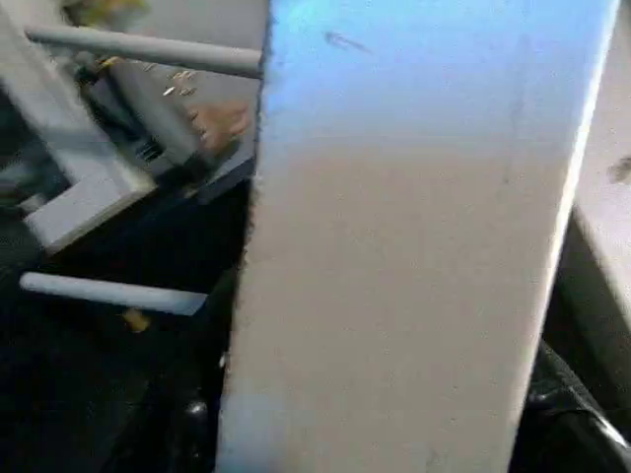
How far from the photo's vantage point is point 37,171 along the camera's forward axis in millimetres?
593

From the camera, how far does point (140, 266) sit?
69.3 centimetres

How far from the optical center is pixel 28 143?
582 mm

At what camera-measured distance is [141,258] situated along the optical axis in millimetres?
691

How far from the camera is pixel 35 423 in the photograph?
0.49m

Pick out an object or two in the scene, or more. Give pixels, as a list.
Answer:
- tabletop (413, 245)

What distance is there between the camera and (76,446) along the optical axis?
527 millimetres
